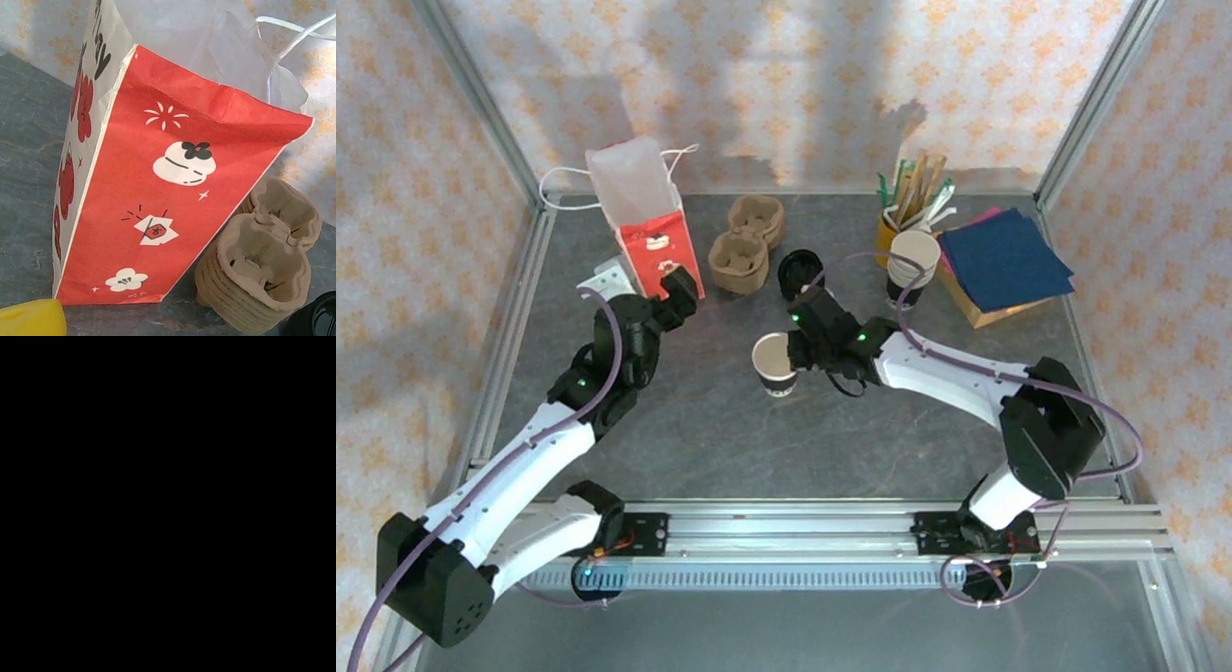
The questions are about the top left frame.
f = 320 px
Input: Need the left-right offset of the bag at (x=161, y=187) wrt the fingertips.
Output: Approximately 3.8 centimeters to the left.
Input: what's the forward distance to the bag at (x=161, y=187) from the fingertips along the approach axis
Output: About 12.6 centimeters.
